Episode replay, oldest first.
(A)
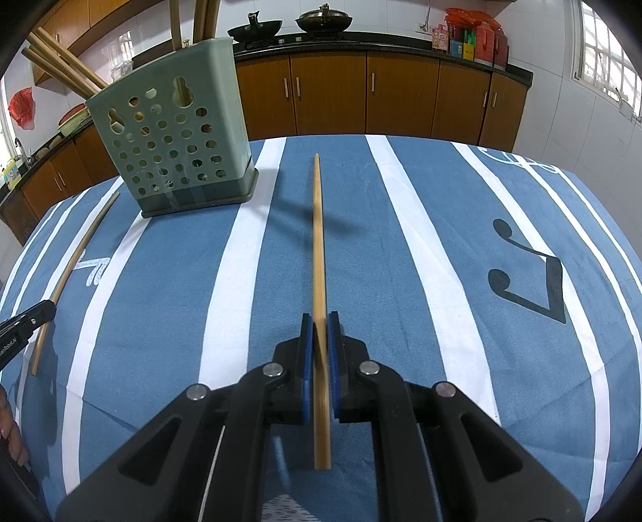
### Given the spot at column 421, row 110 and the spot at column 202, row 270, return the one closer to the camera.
spot at column 202, row 270

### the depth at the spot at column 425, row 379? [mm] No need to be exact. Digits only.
107

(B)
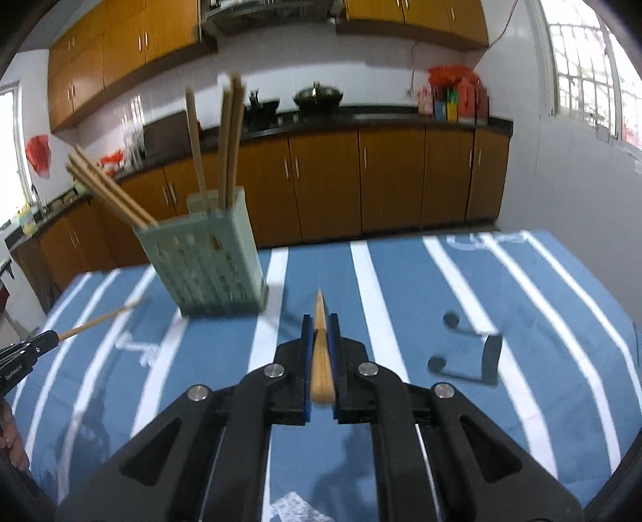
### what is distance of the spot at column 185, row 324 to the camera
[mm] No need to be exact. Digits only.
293

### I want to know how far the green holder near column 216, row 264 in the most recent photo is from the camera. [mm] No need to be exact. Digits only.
255

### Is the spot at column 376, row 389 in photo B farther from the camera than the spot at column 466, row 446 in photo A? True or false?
True

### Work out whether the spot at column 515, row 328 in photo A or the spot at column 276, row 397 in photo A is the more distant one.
spot at column 515, row 328 in photo A

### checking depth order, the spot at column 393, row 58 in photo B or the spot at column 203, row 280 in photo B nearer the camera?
spot at column 203, row 280 in photo B

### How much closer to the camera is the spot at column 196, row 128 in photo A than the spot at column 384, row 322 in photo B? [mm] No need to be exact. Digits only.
125

